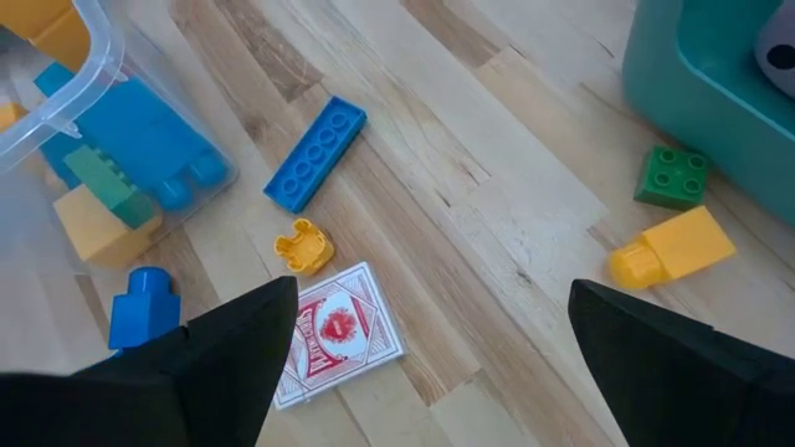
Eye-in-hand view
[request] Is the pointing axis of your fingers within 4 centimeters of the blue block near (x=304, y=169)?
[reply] nope
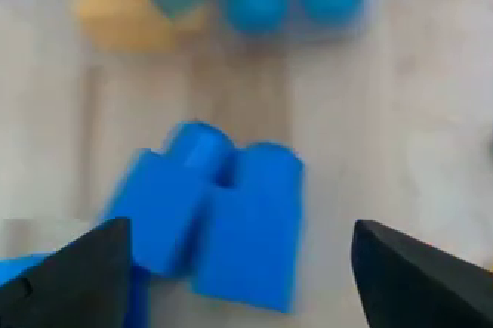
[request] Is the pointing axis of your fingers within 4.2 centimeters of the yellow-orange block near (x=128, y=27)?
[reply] nope
